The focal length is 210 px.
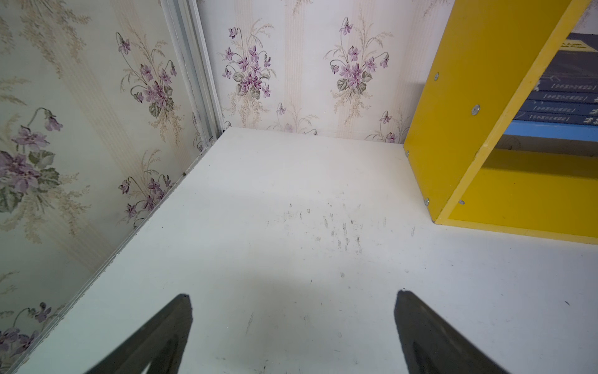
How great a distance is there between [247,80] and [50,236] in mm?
406

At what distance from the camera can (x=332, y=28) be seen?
0.40 meters

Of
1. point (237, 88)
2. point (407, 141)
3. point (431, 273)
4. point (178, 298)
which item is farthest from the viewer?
point (237, 88)

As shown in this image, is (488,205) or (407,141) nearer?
(488,205)

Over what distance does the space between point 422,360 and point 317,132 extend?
459mm

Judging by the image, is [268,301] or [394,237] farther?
[394,237]

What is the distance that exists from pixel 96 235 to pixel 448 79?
537 millimetres

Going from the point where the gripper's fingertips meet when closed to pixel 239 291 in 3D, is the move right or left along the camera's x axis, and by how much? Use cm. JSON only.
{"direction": "left", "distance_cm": 6.0}

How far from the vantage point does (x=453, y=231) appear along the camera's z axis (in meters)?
0.28

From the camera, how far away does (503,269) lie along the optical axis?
0.24 m

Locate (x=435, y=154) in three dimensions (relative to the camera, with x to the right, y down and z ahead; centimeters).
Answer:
(20.7, -4.1, 30.8)

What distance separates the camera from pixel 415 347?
0.08 m

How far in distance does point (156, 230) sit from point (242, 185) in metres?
0.13

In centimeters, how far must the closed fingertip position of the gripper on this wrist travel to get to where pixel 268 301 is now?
14.6

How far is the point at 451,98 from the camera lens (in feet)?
0.91

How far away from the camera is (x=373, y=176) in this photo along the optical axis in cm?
37.0

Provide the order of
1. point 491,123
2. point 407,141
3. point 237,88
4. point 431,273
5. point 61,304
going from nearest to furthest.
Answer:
point 491,123, point 431,273, point 61,304, point 407,141, point 237,88

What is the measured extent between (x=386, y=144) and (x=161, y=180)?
1.525 ft

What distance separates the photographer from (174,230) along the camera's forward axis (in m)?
0.29

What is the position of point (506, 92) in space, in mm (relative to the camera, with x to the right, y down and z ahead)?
(193, -78, 190)

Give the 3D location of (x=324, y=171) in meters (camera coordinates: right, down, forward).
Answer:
(0.054, -0.023, 0.383)

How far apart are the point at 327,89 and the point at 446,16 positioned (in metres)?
0.23

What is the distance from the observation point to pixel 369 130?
47.7 cm

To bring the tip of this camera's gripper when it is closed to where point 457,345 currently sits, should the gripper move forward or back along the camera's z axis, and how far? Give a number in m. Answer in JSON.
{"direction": "back", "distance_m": 0.031}

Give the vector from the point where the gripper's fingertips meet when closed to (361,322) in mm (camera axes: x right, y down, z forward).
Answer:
(67, 77, 114)

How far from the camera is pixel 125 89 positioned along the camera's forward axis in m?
0.32
